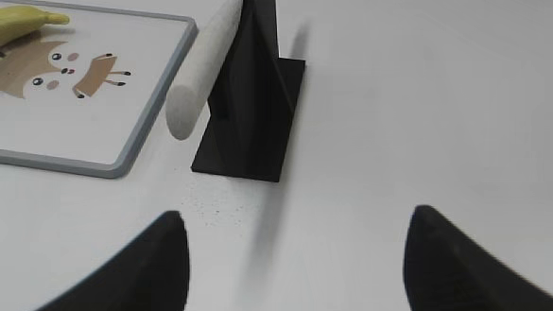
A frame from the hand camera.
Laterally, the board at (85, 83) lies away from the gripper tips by 8.2 inches left.
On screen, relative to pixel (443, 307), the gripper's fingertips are higher.
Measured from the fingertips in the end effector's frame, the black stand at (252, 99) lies 1.3 inches left, 1.9 inches down and 10.5 inches forward.
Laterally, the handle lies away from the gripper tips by 2.3 inches left.
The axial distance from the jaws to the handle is 6.0 inches.
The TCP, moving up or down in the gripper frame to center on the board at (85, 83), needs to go 2.4 inches down.
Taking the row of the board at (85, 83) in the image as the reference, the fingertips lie below it.
